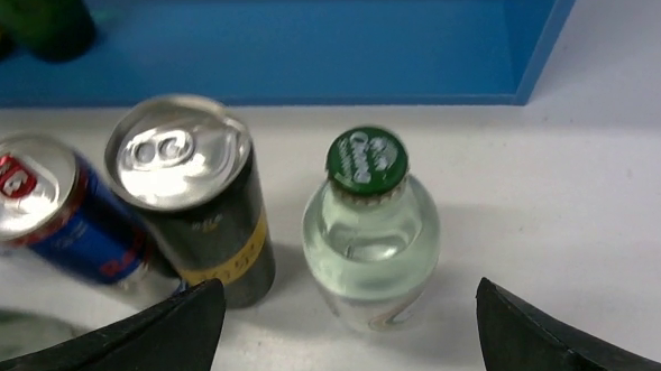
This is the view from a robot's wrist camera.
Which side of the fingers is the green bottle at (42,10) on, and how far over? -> 23.9 cm to the left
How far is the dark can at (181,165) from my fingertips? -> 8.3 cm
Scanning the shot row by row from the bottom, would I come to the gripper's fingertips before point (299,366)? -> no
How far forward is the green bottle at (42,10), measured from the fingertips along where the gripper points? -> 25.9 cm
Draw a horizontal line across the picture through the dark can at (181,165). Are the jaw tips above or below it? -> below
